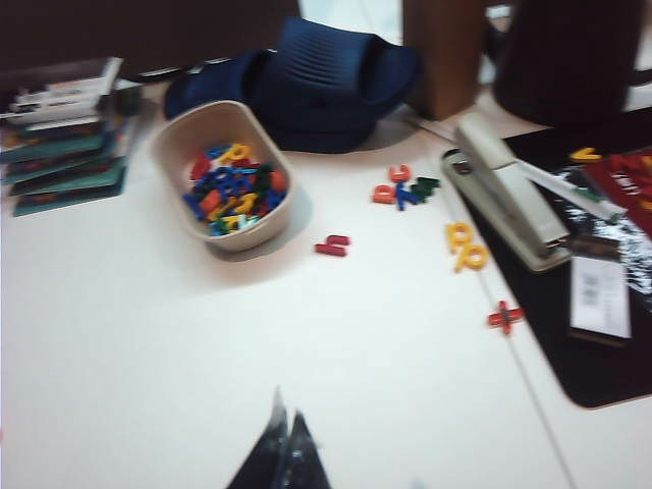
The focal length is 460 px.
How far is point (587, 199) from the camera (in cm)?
42.7
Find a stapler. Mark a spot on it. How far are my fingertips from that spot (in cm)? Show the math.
Where the fingertips would meet: at (288, 423), depth ≈ 9.6 cm
Stapler: at (483, 168), depth ≈ 42.2 cm
Ahead = object depth - fingertip depth = 42.2 - 9.6 = 32.6 cm
Right of the fingertips ≈ 14.6 cm
Down from the fingertips ≈ -10.5 cm
Total distance = sqrt(ahead^2 + right^2 + down^2) = sqrt(32.6^2 + 14.6^2 + (-10.5)^2) = 37.2 cm
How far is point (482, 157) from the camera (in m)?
0.415
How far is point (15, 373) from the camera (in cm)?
39.8
